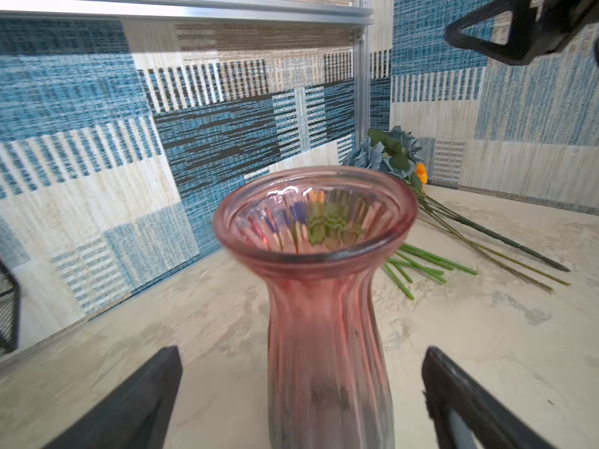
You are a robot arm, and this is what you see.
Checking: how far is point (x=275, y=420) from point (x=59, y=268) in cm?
I'd say 40.1 centimetres.
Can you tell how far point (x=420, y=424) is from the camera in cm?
22.9 centimetres.
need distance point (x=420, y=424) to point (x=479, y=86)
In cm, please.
Roughly 62.0 centimetres in a straight line.
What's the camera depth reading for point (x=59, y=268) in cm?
Around 37.4 centimetres.
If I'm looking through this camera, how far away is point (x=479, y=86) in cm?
The depth is 54.4 centimetres.
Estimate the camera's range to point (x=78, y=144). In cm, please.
Close to 35.4 centimetres.
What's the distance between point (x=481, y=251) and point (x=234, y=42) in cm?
55.2 centimetres or so.
